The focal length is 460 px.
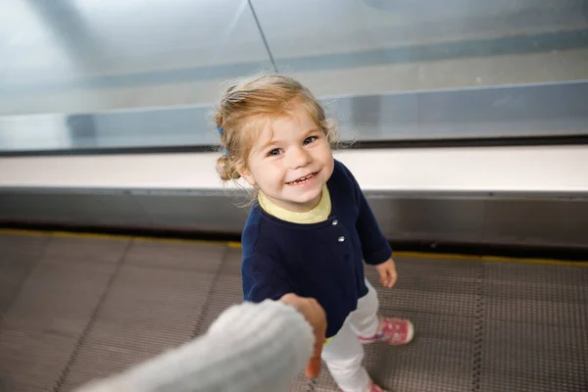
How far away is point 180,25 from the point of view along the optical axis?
76.5 inches

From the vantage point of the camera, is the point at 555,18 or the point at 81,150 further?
the point at 81,150

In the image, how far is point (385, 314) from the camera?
5.22 ft

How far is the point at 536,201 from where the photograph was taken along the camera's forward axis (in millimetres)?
1426

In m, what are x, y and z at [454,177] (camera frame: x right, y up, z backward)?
(0.51, 0.06, -1.46)

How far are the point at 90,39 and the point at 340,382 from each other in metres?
1.87

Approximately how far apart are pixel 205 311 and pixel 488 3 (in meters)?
1.51

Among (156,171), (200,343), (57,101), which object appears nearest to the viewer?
(200,343)

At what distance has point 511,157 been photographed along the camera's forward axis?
146 cm

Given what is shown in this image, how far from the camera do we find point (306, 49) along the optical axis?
1.74 metres

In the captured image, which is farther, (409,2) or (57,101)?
(57,101)

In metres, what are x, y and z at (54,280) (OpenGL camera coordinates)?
(-1.10, -0.39, -2.09)

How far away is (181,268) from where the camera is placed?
1954mm

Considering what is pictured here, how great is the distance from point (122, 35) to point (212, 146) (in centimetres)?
74

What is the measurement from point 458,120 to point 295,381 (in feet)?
3.39

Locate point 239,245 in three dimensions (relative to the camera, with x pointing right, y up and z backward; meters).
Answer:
(-0.23, -0.21, -1.95)

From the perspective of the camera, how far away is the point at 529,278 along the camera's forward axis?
156 centimetres

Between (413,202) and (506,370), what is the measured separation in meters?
0.58

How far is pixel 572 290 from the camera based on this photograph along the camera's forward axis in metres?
1.50

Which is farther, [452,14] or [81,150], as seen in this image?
[81,150]

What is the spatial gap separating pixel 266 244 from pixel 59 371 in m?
1.33

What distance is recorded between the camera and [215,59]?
1.90m

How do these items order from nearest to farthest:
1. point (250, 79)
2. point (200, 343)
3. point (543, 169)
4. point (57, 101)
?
1. point (200, 343)
2. point (250, 79)
3. point (543, 169)
4. point (57, 101)
